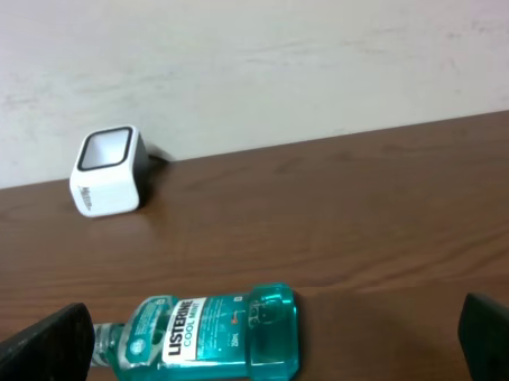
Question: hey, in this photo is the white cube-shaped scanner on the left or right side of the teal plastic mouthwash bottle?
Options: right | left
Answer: left

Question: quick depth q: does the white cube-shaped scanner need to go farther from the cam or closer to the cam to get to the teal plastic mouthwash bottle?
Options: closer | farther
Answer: closer

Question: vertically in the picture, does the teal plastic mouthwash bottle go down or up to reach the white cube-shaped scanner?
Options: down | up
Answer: up

